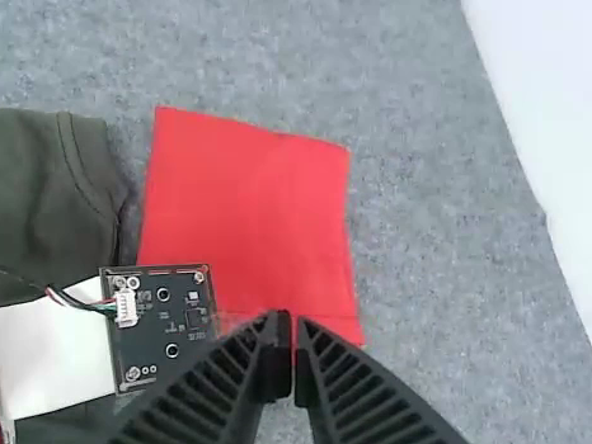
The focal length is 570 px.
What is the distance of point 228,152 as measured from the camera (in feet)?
1.262

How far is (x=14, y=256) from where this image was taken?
31.5 centimetres

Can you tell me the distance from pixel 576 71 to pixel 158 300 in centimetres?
47.3

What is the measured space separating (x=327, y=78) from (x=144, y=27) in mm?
151

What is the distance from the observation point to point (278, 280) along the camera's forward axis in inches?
14.13

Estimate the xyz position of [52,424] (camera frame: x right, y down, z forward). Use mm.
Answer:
(-120, 100, 291)

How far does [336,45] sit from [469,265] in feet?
0.743

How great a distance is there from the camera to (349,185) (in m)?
0.451

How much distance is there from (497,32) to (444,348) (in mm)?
349

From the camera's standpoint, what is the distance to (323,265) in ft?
1.246

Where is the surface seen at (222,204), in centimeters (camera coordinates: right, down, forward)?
(-4.6, -1.1, 36.5)

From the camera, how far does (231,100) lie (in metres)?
0.433

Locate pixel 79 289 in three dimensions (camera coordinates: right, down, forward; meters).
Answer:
(-0.066, 0.021, 0.179)

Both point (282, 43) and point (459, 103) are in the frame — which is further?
point (459, 103)

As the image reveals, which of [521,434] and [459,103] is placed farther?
[459,103]

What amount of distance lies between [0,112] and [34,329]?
19.7 centimetres

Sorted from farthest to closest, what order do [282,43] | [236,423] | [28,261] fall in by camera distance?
[282,43] → [28,261] → [236,423]

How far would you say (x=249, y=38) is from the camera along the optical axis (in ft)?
1.535

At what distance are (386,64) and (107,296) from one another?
418 millimetres

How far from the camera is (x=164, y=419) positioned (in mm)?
93

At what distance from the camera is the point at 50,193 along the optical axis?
328 millimetres

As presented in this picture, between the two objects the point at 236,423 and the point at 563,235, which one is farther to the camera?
the point at 563,235

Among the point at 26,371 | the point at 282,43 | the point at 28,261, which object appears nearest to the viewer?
the point at 26,371
